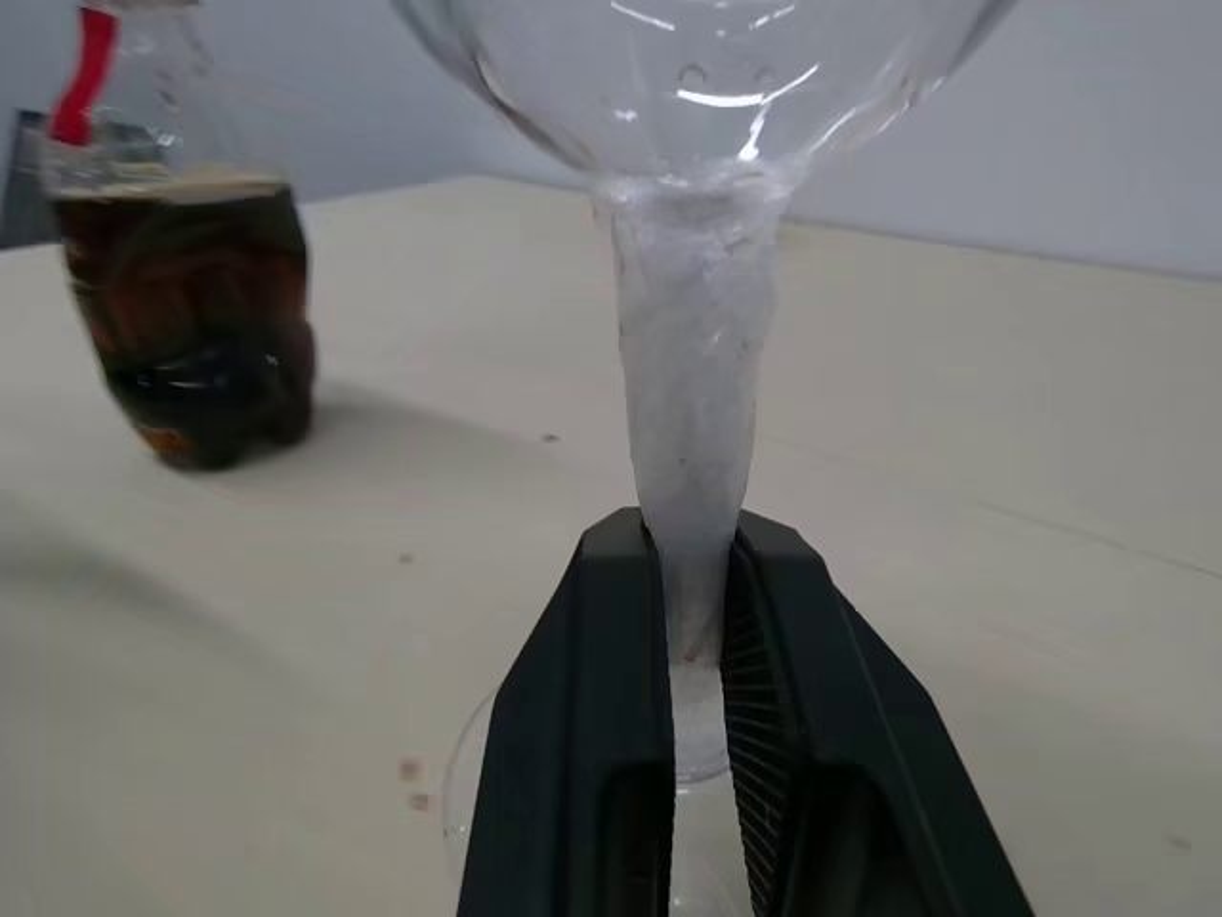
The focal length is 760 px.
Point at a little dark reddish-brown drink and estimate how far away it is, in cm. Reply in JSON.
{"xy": [188, 268], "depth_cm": 23.5}
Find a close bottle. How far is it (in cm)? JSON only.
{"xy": [180, 228], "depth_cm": 22.9}
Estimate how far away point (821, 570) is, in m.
0.075
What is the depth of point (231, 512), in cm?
26.2
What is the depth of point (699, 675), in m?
0.094
